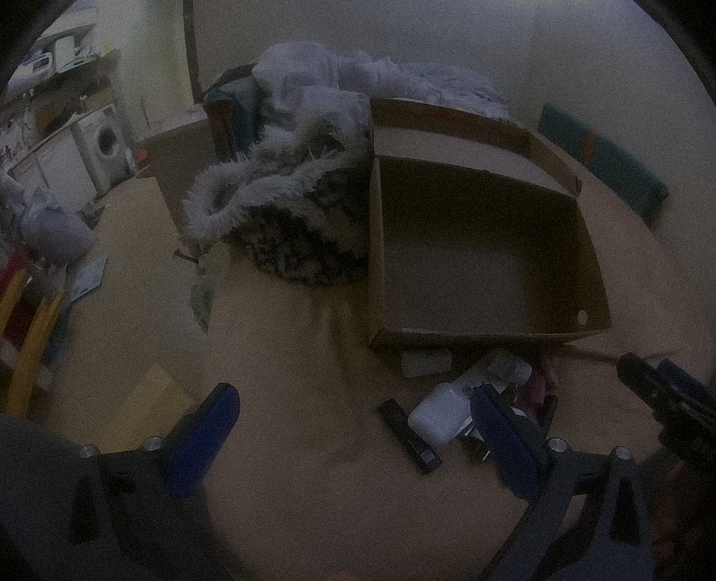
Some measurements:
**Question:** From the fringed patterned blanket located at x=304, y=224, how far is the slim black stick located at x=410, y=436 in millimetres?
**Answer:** 249

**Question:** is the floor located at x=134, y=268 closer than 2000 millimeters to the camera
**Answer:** yes

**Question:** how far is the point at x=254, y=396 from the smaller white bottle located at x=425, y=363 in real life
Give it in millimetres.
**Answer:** 171

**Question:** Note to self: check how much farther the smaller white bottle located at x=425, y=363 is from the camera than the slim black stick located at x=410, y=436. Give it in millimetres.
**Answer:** 36

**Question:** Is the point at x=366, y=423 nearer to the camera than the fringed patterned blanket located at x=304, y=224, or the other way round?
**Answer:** point at x=366, y=423

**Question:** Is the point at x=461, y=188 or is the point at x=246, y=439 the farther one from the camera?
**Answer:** point at x=461, y=188

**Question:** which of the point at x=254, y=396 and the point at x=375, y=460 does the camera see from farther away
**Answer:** point at x=254, y=396

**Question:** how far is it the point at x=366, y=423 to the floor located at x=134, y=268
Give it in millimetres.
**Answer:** 1320

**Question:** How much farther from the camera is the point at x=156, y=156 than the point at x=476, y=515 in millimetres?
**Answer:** 432

